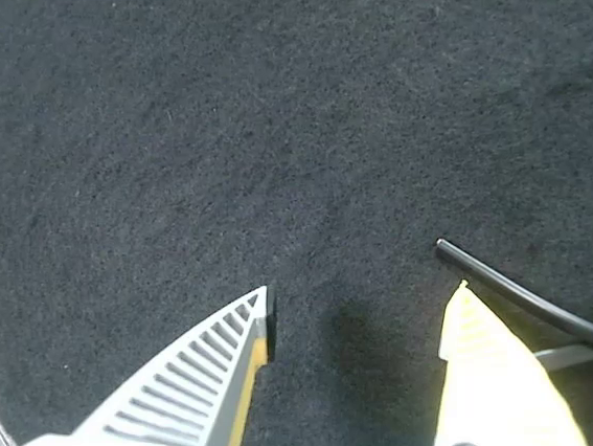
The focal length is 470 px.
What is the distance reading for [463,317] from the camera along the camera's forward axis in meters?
0.11

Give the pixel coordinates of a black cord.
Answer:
(526, 302)

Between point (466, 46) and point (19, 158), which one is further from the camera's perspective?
point (19, 158)

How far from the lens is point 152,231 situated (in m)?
0.15

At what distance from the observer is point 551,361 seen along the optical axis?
11.9 centimetres

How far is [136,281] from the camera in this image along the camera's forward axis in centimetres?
15.5

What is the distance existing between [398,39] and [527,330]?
0.287ft

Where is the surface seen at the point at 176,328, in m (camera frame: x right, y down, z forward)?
(-0.038, 0.033, 0.150)

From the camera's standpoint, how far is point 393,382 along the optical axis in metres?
0.13

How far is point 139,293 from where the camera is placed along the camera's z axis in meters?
0.15

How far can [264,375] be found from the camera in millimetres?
141

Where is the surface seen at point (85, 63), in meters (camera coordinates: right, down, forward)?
(-0.075, -0.056, 0.169)

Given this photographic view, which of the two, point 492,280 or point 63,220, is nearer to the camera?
point 492,280

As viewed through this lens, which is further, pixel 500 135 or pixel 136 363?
pixel 136 363

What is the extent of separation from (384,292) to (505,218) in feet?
0.12

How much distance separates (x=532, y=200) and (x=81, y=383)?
0.15 m

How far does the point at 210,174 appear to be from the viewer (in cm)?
15.1

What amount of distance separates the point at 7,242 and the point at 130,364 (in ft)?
0.21
